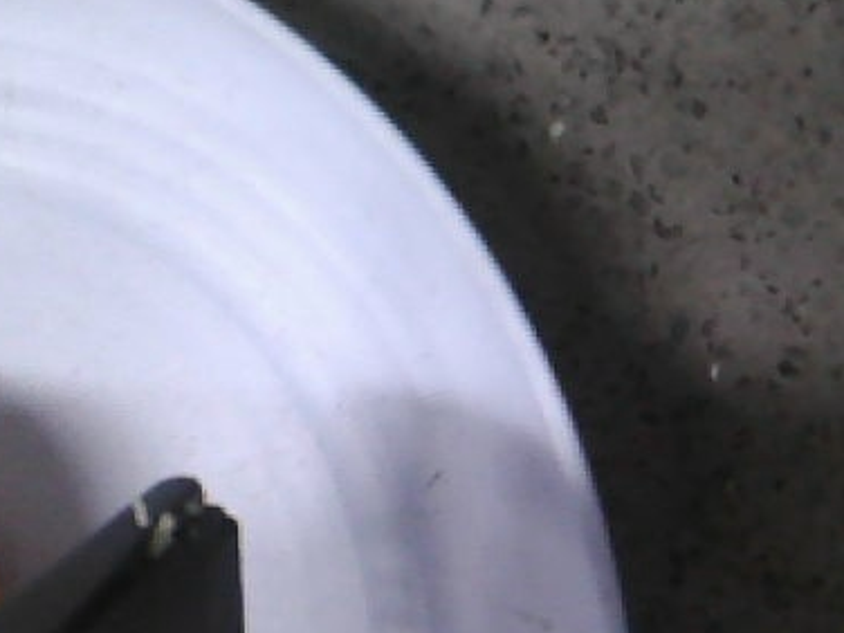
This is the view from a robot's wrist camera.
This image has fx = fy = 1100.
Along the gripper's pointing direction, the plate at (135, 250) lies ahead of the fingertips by 5 centimetres.
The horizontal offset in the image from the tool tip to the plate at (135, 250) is 6 centimetres to the left.
